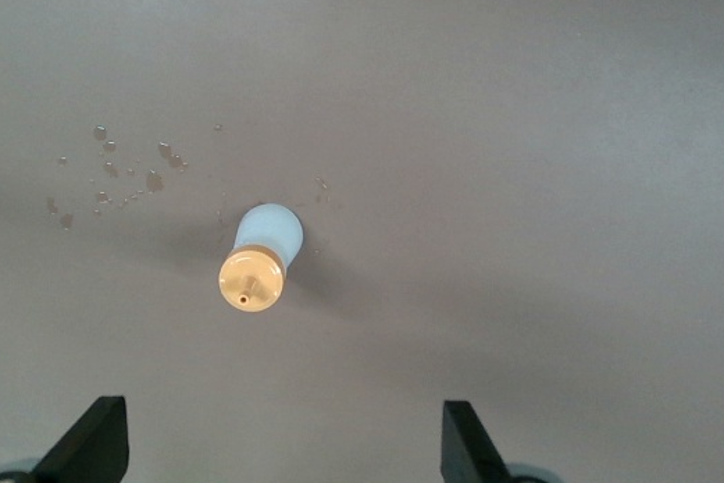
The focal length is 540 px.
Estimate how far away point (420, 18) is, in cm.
54.9
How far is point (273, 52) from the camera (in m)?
0.560
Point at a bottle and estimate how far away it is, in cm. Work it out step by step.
Position in the image: (270, 230)
Edges: (233, 246), (287, 269)
Span in the image = √((287 − 233)² + (269 − 246)²) = 59 px
True span ≈ 5.1 cm
Distance = focal length × true span / span in the image = 540 × 5.1 / 59 = 46.7 cm
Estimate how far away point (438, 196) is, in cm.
58.4
